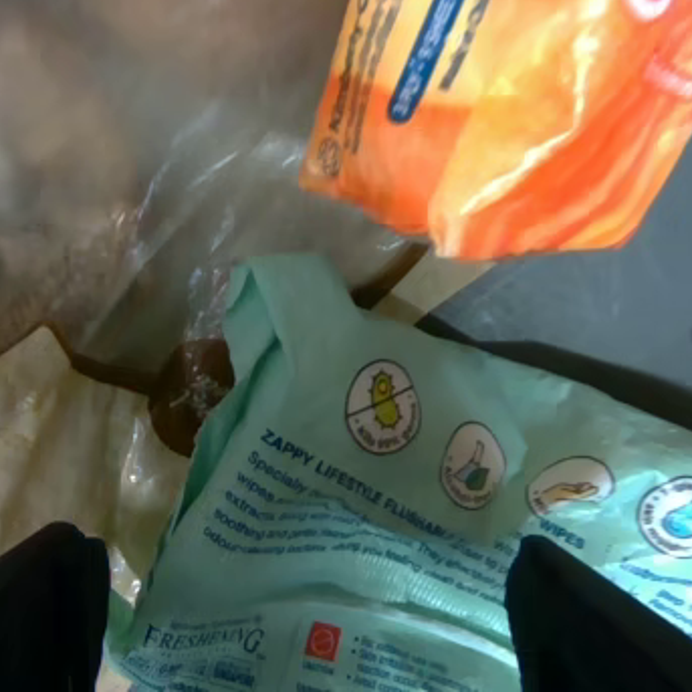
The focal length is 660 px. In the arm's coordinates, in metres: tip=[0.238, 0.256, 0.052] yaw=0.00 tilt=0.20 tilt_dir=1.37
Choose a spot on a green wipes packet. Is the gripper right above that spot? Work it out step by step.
Green wipes packet: pixel (400, 450)
Going straight down, the gripper lands at: (294, 562)
Offset right in the picture: about 0.013 m
Offset up in the picture: about 0.021 m
Picture right, in the arm's axes = (cos(yaw), sin(yaw)) = (cos(0.00), sin(0.00)) = (1.000, 0.000)
Picture up, in the arm's axes = (-sin(yaw), cos(yaw)) = (0.000, 1.000)
Move = offset right * picture right + offset up * picture up = 0.013 * (1.000, 0.000) + 0.021 * (0.000, 1.000) = (0.013, 0.021) m
Target = tip + move = (0.238, 0.256) + (0.013, 0.021) = (0.251, 0.277) m
Distance to move = sqrt(0.013^2 + 0.021^2) = 0.025 m
Lined up (within 0.02 m)? 0.025 >= 0.02, so no
